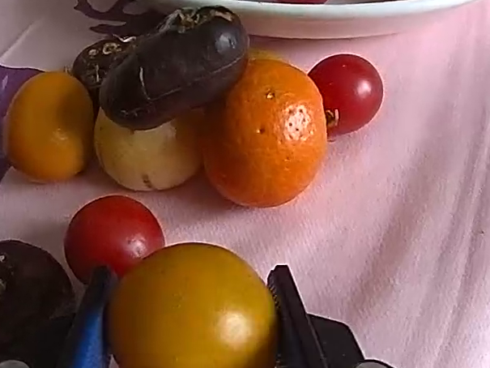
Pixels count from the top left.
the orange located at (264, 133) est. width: 4 cm
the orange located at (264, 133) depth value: 14 cm
